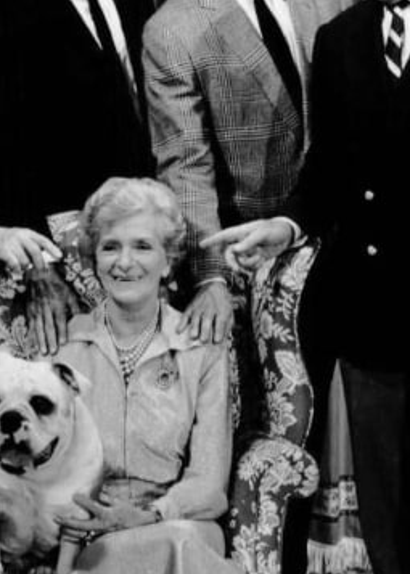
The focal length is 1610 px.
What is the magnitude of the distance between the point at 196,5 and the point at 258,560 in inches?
47.3

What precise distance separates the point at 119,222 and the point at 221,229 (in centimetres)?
40

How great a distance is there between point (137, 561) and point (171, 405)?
33 cm

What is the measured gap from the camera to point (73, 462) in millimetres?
3049

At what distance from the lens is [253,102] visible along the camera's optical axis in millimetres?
3415

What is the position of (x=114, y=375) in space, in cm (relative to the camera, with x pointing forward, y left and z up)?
(309, 17, -17)

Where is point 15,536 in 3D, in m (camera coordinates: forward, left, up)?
(3.05, 0.36, -0.47)

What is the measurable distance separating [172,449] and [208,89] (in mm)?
815

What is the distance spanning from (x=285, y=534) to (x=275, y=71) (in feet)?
3.44

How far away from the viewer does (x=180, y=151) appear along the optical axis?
3407 millimetres

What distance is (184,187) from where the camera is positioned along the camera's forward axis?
340cm

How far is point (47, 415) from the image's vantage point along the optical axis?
3.02 metres

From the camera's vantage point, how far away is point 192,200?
3.39m

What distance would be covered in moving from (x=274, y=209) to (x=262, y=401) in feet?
1.42

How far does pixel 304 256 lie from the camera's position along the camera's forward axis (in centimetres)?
325

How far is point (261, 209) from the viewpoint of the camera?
345cm

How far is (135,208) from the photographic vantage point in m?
3.08

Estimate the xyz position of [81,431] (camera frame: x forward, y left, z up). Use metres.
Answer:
(3.06, 0.24, -0.27)
